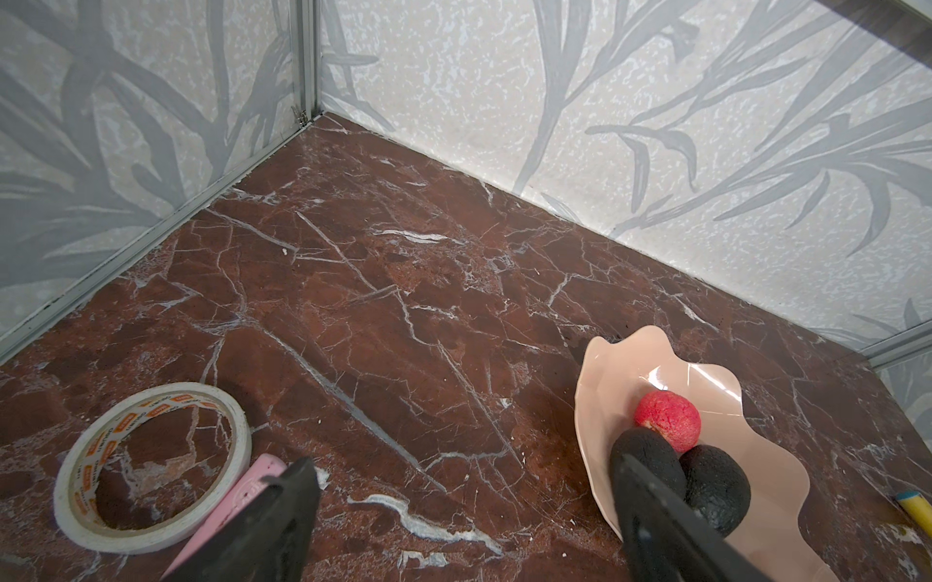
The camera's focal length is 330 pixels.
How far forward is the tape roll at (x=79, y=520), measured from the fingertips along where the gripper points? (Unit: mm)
About 50 mm
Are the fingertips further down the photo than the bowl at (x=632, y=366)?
Yes
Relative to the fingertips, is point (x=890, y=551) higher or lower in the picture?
Lower
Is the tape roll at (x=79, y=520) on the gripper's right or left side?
Left
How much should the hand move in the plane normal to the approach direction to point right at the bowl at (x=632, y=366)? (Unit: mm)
Right by 195 mm, down by 152 mm
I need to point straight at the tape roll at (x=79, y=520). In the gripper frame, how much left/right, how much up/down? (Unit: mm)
Left by 214 mm, down by 102 mm
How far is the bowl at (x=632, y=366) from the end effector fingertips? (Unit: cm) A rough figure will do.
About 34 cm
